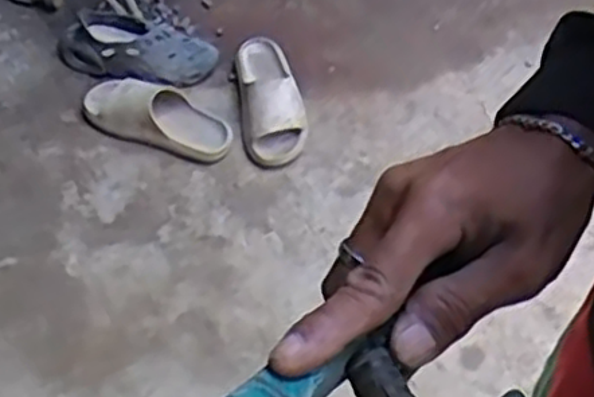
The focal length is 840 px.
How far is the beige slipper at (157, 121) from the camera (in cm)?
165.8
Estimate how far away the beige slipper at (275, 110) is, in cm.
170.4
